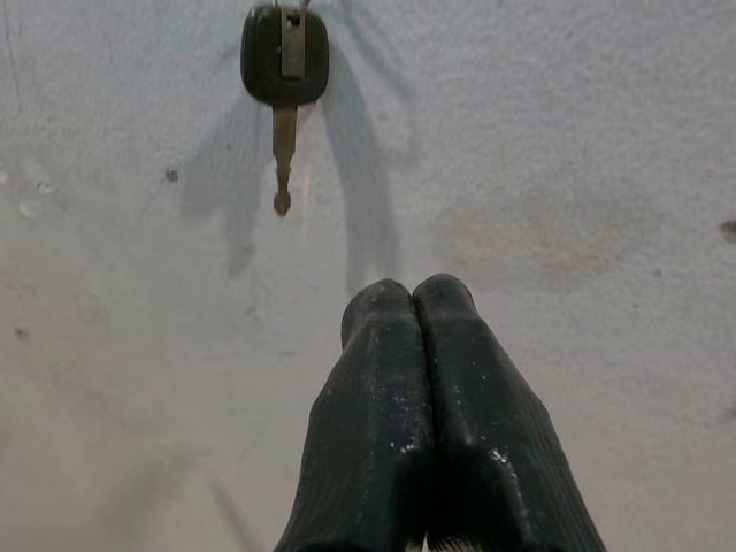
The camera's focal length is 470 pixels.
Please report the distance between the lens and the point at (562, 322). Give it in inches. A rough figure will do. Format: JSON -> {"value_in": 7}
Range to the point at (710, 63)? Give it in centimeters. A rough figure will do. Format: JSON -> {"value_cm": 13}
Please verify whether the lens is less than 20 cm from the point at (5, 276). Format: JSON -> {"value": false}
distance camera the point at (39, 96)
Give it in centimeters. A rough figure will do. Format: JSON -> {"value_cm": 24}
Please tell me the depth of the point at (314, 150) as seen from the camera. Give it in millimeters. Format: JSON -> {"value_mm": 189}
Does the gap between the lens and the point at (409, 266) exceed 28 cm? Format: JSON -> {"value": false}
